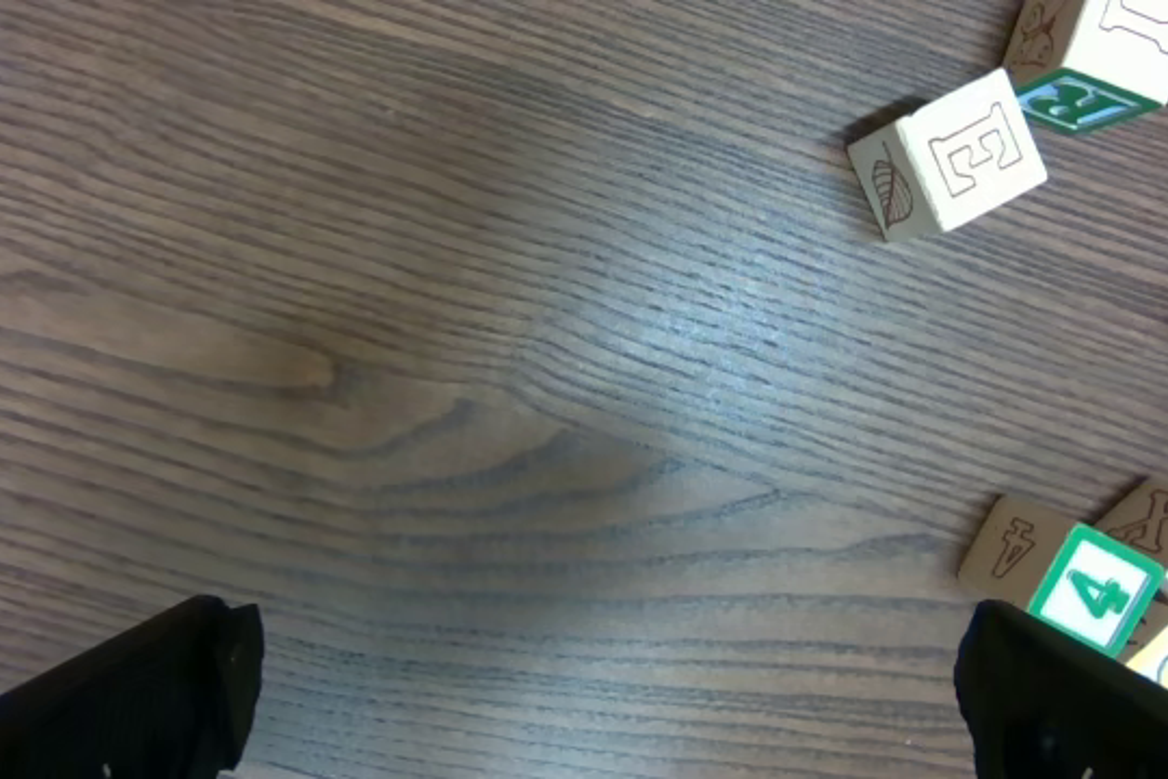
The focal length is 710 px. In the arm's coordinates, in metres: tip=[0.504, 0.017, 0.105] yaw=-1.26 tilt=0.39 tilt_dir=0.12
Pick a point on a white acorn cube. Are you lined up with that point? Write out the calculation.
White acorn cube: at (948, 163)
Where the gripper would land: (549, 480)
Offset right in the image: about 0.098 m
Offset up in the image: about 0.085 m
Image right, in the arm's axes = (cos(yaw), sin(yaw)) = (cos(-1.26), sin(-1.26)) = (0.306, -0.952)
Image up, in the arm's axes = (-sin(yaw), cos(yaw)) = (0.952, 0.306)
Move = offset right * image right + offset up * image up = 0.098 * (0.306, -0.952) + 0.085 * (0.952, 0.306) = (0.111, -0.067) m
New position = tip + move = (0.504, 0.017) + (0.111, -0.067) = (0.615, -0.050) m
Distance to move = sqrt(0.111^2 + (-0.067)^2) = 0.130 m
Lined up (within 0.02 m)? 0.130 >= 0.02, so no
